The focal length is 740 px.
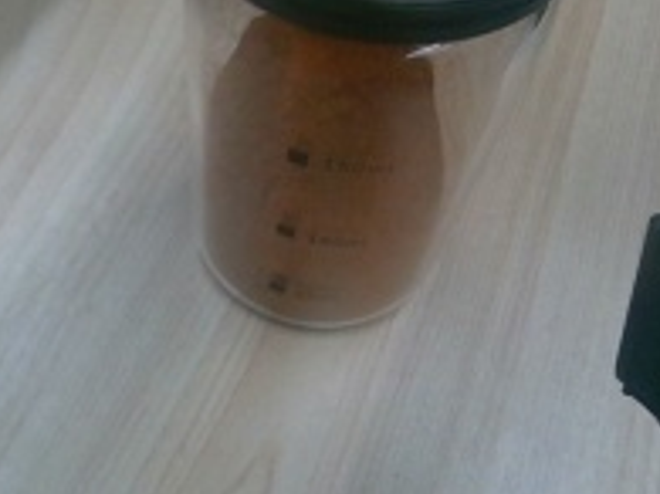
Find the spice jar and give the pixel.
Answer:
(340,103)

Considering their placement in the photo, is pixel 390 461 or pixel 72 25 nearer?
pixel 390 461

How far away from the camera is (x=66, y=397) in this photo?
0.221m

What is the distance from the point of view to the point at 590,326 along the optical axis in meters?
0.270

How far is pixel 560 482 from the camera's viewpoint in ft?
0.790

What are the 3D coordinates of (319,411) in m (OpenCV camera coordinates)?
(-0.004, 0.052, 0.236)

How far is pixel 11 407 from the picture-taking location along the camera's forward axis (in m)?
0.216

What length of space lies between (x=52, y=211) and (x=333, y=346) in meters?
0.111

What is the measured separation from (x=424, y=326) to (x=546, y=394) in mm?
44

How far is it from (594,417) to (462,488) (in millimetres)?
52

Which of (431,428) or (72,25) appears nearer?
(431,428)

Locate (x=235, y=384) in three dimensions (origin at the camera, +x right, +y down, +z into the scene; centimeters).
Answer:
(-3.1, 4.4, 23.5)

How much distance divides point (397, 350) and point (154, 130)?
125 millimetres

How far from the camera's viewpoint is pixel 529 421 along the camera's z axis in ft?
0.815

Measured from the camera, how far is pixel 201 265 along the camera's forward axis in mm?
254

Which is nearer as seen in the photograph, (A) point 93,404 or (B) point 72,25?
(A) point 93,404

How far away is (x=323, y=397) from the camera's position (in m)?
0.238

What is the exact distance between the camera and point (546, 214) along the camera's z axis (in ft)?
0.949
